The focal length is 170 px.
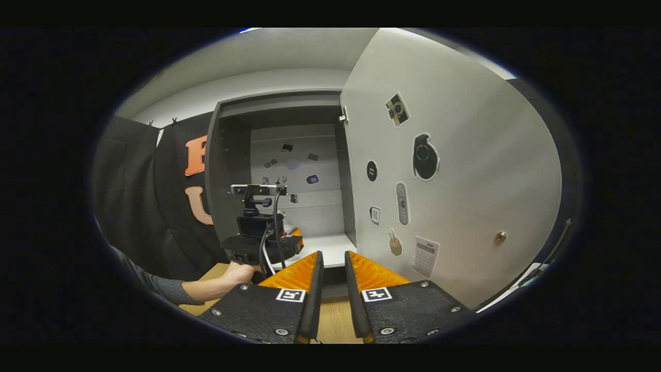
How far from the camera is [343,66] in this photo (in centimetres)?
139.3

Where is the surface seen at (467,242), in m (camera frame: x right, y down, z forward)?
(0.109, 0.047, 0.092)

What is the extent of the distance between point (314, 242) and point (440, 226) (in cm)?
64.8

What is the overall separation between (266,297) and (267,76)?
1690mm

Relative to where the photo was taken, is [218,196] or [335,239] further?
[335,239]

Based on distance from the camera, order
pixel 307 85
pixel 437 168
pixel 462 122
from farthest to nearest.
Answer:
pixel 307 85 → pixel 437 168 → pixel 462 122

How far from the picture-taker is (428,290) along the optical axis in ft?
0.205

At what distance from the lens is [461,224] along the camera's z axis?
0.100m

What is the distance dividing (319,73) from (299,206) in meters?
1.537

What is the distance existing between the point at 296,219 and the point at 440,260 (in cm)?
72.3

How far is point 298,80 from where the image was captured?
118.5 cm

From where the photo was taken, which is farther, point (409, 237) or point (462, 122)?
point (409, 237)

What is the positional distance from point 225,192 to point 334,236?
1.753 feet

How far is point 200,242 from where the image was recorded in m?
0.765

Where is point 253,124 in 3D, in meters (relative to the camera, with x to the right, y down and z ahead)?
(-0.304, -0.292, 0.543)

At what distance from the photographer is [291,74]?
1156mm

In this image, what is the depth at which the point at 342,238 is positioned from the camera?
0.725 meters

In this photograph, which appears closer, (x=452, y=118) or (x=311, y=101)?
(x=452, y=118)

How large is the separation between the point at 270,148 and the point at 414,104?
0.714 m

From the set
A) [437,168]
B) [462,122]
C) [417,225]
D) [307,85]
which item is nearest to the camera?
[462,122]

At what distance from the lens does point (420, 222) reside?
0.159 metres

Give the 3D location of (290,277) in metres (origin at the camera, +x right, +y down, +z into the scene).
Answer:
(-0.028, 0.069, 0.097)

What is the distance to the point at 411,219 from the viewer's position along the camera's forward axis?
0.176 metres
